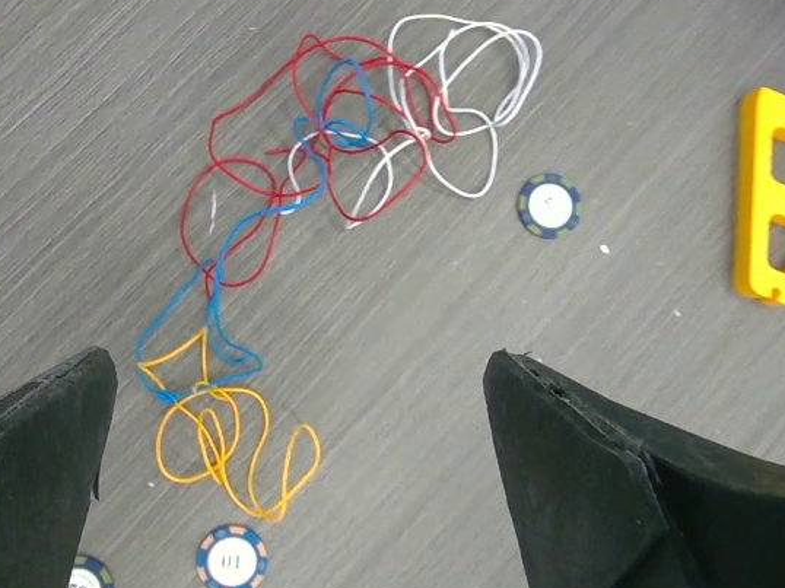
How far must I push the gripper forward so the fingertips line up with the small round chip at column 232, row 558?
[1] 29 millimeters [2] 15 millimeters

[1] 29 millimeters

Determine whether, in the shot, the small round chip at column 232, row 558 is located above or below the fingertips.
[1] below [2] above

[1] below

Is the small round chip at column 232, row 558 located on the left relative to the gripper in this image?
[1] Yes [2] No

[1] Yes

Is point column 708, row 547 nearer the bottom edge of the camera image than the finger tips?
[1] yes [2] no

[1] yes

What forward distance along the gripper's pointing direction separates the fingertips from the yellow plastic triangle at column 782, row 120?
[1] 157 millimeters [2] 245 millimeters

[2] 245 millimeters

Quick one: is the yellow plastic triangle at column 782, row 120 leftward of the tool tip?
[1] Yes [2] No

[2] No

